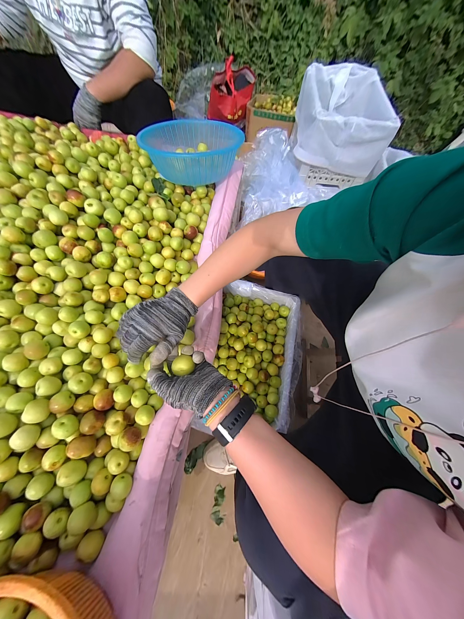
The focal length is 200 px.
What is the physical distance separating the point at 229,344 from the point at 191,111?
169.4cm

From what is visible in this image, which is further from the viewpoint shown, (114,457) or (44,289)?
(44,289)

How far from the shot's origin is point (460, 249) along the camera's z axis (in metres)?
0.15

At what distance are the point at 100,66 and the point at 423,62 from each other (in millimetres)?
2046

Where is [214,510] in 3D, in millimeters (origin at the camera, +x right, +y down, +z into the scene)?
(-55, 619, 604)

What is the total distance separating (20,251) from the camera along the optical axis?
41.9 centimetres

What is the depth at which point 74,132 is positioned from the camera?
66.5cm

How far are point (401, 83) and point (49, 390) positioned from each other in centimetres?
249.8

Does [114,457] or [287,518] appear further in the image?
[114,457]

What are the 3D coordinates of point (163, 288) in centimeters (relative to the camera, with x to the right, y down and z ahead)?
(-16.3, -5.1, 46.8)

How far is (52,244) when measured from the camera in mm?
432

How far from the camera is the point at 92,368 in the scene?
0.37 metres

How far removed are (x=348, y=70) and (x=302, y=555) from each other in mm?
1502

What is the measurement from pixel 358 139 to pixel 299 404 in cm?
100.5

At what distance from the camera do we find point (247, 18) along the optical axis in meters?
1.36

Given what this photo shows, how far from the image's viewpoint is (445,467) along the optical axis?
0.575 feet

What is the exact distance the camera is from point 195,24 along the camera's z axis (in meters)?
1.35

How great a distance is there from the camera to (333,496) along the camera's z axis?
0.21 meters

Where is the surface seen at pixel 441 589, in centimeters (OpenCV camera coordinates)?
(15.1, 20.2, 14.1)

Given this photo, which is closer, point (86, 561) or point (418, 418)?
point (418, 418)

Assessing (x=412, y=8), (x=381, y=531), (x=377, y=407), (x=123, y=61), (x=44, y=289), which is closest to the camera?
(x=381, y=531)

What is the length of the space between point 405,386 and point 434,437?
5.4cm

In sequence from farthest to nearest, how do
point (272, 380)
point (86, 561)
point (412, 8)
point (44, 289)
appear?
point (412, 8) → point (272, 380) → point (44, 289) → point (86, 561)
